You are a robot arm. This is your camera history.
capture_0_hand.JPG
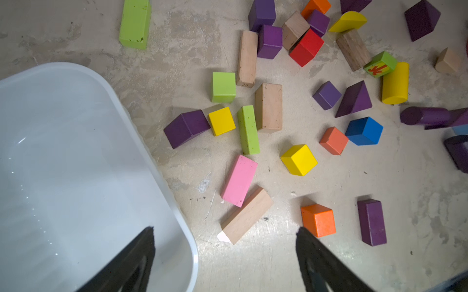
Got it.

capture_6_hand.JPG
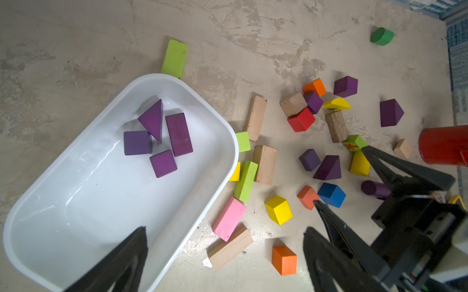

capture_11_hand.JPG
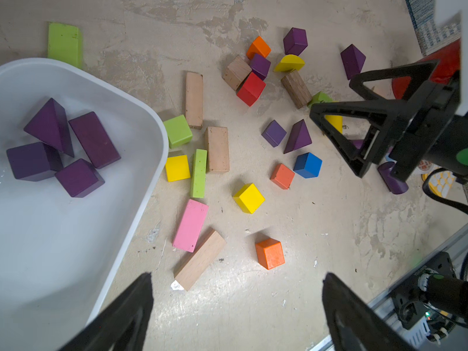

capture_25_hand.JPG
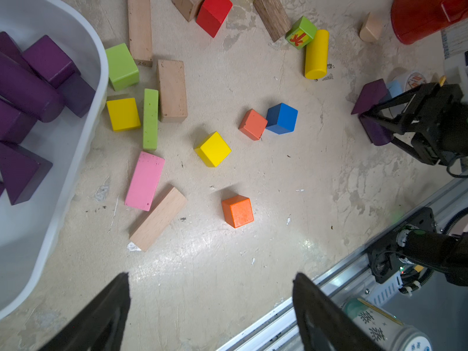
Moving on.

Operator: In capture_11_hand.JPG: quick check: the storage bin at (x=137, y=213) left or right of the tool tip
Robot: left
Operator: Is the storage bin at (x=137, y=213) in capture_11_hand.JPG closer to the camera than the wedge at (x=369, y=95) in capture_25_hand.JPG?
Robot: yep
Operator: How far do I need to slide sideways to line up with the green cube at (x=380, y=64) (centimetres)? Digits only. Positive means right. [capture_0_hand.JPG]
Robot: 24.8
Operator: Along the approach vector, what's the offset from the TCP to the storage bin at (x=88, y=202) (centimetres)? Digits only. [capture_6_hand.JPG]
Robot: 10.1
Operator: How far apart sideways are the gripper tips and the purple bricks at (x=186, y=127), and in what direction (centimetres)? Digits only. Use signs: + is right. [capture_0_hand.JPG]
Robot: -4.7
